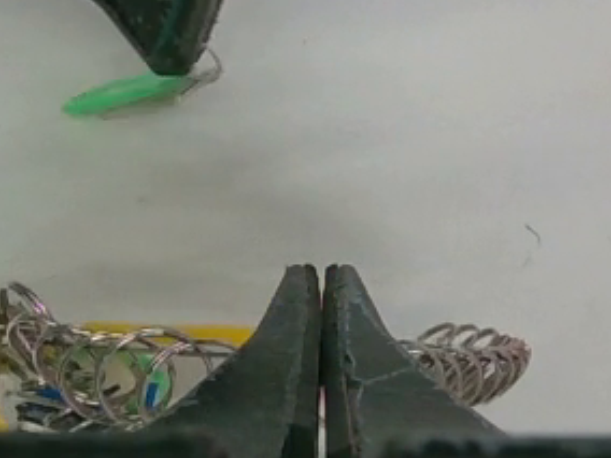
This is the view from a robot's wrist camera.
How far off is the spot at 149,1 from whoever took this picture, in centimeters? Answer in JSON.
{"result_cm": 20.8}

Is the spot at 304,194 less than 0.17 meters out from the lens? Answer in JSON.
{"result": false}

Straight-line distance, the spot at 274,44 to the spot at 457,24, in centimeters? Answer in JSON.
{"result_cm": 8.7}

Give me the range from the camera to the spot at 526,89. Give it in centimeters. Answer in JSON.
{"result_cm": 35.4}

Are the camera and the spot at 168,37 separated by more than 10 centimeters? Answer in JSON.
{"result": true}

